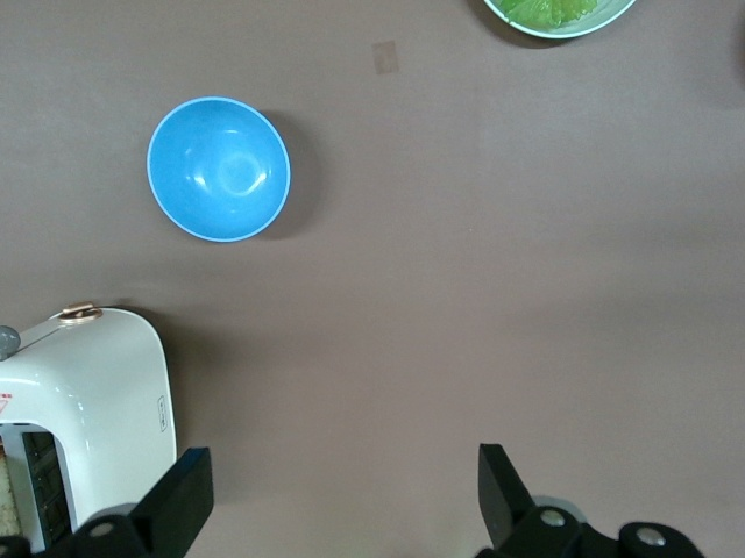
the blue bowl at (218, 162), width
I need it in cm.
Something like 13.5 cm.

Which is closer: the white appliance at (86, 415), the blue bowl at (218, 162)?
The white appliance is closest.

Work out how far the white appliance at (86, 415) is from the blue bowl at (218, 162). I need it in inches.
About 10.5 in.

